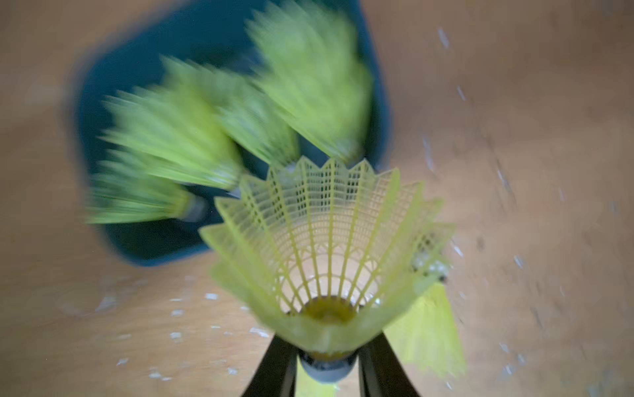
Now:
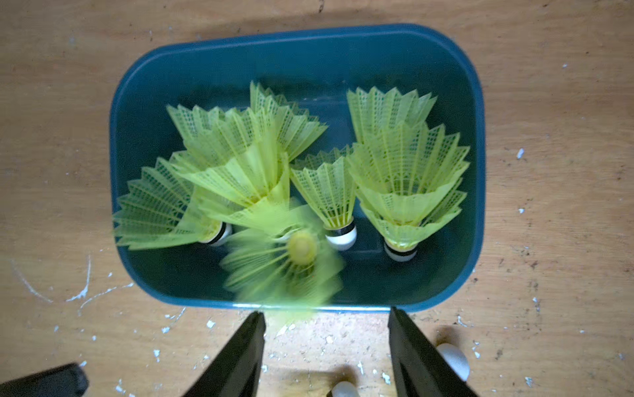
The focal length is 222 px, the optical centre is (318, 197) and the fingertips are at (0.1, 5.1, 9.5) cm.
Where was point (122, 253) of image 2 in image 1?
[109, 235]
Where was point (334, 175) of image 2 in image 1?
[253, 113]
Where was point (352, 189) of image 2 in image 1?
[281, 120]
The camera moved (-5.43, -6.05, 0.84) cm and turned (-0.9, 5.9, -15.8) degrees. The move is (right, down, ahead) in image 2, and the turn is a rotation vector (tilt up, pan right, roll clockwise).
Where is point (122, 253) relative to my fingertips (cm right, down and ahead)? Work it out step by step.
Same point in image 1: (109, 235)
Lens distortion: small
Without the rotation = (109, 235) rotated by (0.9, -5.9, 15.8) degrees = (59, 167)
Shift in y = 167 - 253 = -86 px
Pixels from centre = 167 - 197 = -30 px
Depth = (focal length * move down - pixels from centre * move ahead) / shift = (222 * (-6.05) - (-30) * 0.84) / (-86) = (-1343.1 - (-25.2)) / (-86) = -1317.9 / (-86) = 15.3 cm
Right of the camera ≈ -13.6 cm
Down from the camera ≈ 3.6 cm
Offset = (right, down, depth) - fingertips = (-13.6, 3.6, 15.3) - (0.1, 5.1, 9.5) = (-13.7, -1.5, 5.8) cm
Between the fingers? no
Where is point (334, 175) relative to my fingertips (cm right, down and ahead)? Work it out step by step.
Same point in image 1: (253, 113)
Lens distortion: small
Without the rotation = (253, 113) rotated by (0.9, -5.9, 15.8) degrees = (254, 88)
Shift in y = 88 - 175 = -87 px
Pixels from centre = 88 - 197 = -109 px
Depth = (focal length * move down - pixels from centre * move ahead) / shift = (222 * (-6.05) - (-109) * 0.84) / (-87) = (-1343.1 - (-91.56)) / (-87) = -1251.54 / (-87) = 14.4 cm
Right of the camera = (x - centre x) * depth / focal length = (334 - 318) * 14.4 / 222 = 1.0 cm
Down from the camera = (y - centre y) * depth / focal length = (175 - 197) * 14.4 / 222 = -1.4 cm
Offset = (right, down, depth) - fingertips = (1.0, -1.4, 14.4) - (0.1, 5.1, 9.5) = (0.9, -6.5, 4.9) cm
Between the fingers? no
